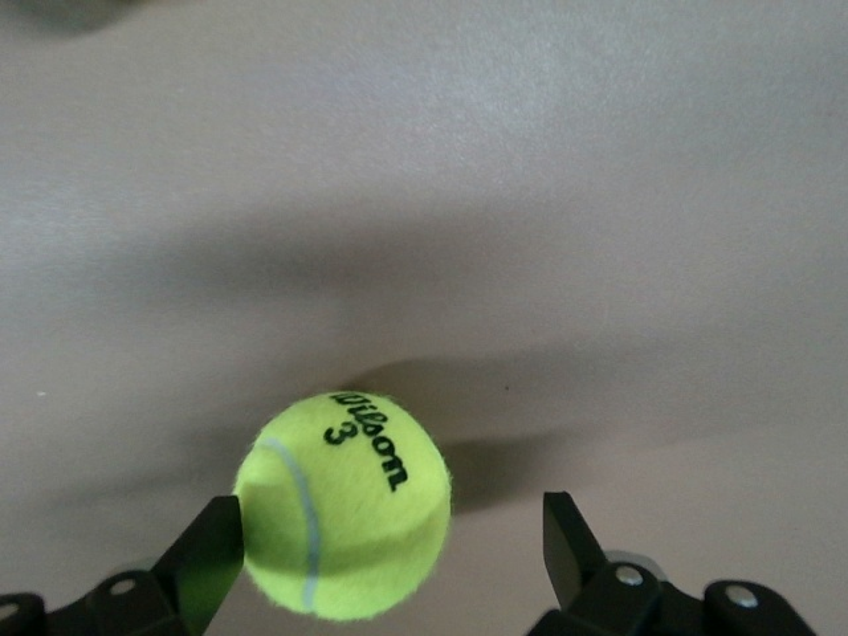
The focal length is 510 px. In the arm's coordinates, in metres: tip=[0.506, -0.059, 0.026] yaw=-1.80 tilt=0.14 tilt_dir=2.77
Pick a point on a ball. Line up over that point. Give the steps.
Ball: pixel (345, 504)
Spot straight below the gripper: (393, 506)
Error right in the picture: about -0.011 m
Error up in the picture: about 0.019 m
Picture right, in the arm's axes = (cos(yaw), sin(yaw)) = (cos(-1.80), sin(-1.80)) = (-0.227, -0.974)
Picture up, in the arm's axes = (-sin(yaw), cos(yaw)) = (0.974, -0.227)
Move = error right * picture right + error up * picture up = -0.011 * (-0.227, -0.974) + 0.019 * (0.974, -0.227) = (0.021, 0.006) m
New position = tip + move = (0.506, -0.059) + (0.021, 0.006) = (0.527, -0.053) m
Length of the move = sqrt(0.021^2 + 0.006^2) = 0.022 m
Lined up before the move (within 0.02 m)? 0.022 >= 0.02, so no
